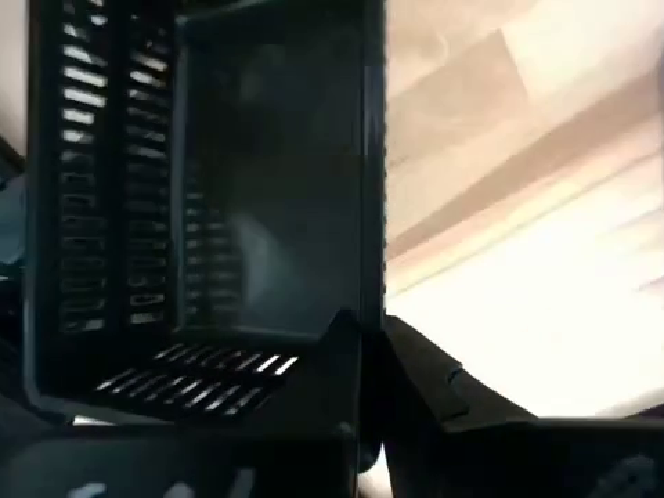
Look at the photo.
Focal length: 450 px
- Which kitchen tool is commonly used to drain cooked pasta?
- A colander
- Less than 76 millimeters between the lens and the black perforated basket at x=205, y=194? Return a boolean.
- False
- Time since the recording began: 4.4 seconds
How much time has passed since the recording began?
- 4.4 seconds have passed since the recording began.
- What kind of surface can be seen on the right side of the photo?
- A pale wood-look surface
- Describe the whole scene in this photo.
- A dark plastic basket with slotted sides takes up much of the left side of the view, with the dark gripper at the bottom edge. On the right is a pale wood-look surface with a very bright patch of light on it.
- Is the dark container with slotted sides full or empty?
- It looks empty.
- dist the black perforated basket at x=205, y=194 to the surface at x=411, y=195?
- 144 millimeters.
